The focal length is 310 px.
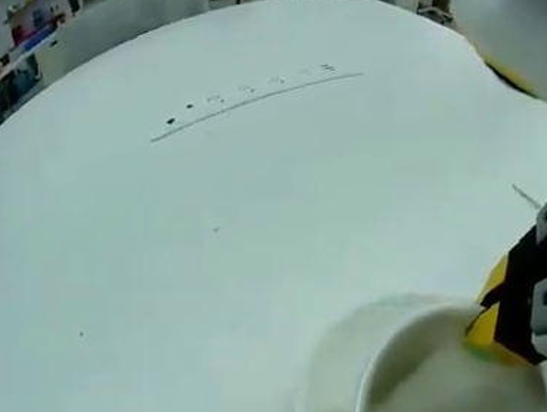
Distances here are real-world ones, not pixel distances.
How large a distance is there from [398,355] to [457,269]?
12.6 cm

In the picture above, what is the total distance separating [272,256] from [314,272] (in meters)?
0.035

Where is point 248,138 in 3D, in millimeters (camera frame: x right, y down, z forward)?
(-29, -73, 329)

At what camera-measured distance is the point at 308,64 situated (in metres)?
0.446

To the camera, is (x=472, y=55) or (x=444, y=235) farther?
(x=472, y=55)

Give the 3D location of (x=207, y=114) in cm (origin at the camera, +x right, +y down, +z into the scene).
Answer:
(-8.5, -11.5, 37.1)

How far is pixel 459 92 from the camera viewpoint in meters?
0.394

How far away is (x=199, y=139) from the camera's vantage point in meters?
0.339

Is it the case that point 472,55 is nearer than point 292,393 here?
No

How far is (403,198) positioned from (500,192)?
115mm

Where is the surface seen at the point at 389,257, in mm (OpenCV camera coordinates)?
(88, 38, 221)

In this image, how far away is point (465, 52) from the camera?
1.732 feet

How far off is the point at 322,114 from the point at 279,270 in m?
0.204

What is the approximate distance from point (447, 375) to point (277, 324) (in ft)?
0.377

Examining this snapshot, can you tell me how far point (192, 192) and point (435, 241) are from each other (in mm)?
218

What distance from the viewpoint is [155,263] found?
241mm

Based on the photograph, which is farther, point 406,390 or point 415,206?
point 415,206

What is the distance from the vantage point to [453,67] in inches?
18.13

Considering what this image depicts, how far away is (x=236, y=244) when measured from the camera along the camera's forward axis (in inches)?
9.56

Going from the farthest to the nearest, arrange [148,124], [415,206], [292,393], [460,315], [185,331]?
1. [148,124]
2. [415,206]
3. [185,331]
4. [292,393]
5. [460,315]

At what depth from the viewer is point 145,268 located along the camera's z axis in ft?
0.787

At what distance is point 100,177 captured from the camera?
12.84 inches

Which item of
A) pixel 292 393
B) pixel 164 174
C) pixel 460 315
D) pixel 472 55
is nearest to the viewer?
pixel 460 315
